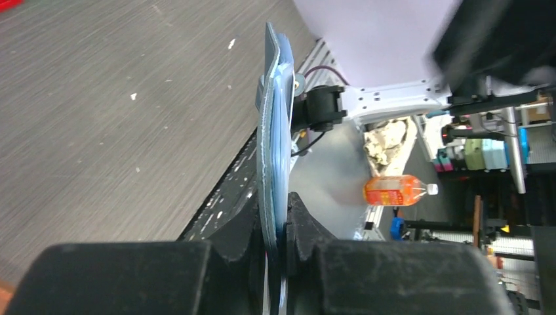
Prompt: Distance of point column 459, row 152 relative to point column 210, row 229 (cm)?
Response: It comes to 487.5 cm.

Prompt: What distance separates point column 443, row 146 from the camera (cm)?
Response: About 141.7 cm from the camera.

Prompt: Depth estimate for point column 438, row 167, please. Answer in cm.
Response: Depth: 467.7 cm.

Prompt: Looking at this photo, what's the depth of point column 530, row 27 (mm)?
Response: 167 mm.

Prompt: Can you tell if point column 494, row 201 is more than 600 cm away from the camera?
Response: No.

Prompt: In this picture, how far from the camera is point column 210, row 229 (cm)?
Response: Looks like 47.9 cm.

